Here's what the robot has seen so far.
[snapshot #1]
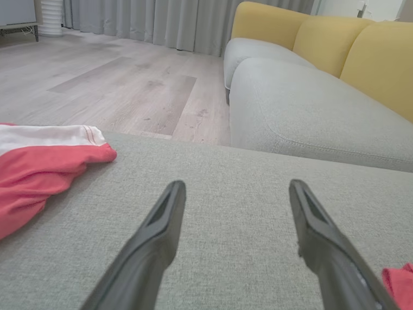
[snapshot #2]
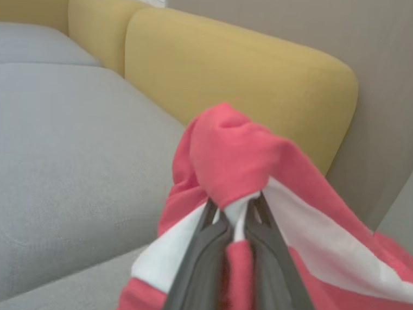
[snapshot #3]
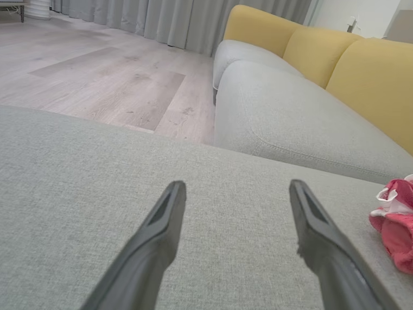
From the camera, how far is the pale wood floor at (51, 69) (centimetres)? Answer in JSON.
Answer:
{"value_cm": 162}
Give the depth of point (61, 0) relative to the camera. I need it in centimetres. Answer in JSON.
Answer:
{"value_cm": 332}
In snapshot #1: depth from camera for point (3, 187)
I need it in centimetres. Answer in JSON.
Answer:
{"value_cm": 22}
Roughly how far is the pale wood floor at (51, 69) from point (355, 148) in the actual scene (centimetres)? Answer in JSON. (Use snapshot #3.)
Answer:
{"value_cm": 167}
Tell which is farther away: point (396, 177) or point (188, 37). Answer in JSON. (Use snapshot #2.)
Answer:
{"value": "point (188, 37)"}
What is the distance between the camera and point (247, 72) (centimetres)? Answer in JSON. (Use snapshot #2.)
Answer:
{"value_cm": 75}
